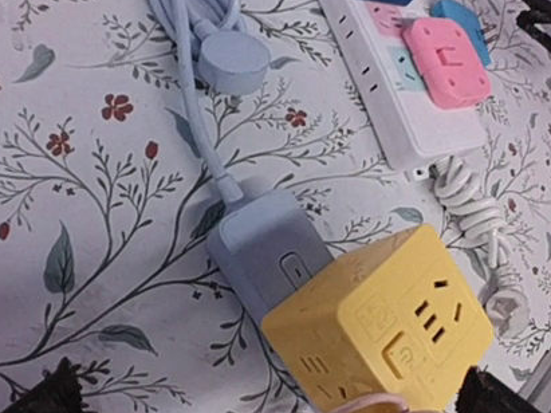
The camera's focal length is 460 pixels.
from the camera's view, the grey-blue plug near [266, 252] is, relative to the yellow cube socket near [388, 325], on the left.
the on-screen vertical direction for getting the grey-blue plug near [266, 252] to the yellow cube socket near [388, 325] is down
